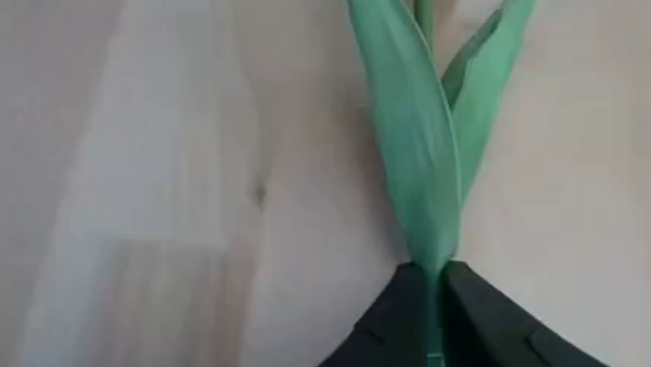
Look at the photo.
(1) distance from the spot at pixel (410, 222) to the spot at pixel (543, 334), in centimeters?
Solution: About 4.7 cm.
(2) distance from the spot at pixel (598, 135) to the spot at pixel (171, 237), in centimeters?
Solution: About 10.8 cm.
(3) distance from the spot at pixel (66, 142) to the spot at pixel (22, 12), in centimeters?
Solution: About 4.3 cm.
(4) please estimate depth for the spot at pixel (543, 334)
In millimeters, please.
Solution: About 67 mm.
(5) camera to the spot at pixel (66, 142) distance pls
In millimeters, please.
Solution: About 125 mm.
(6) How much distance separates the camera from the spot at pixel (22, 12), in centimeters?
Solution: About 14.0 cm.
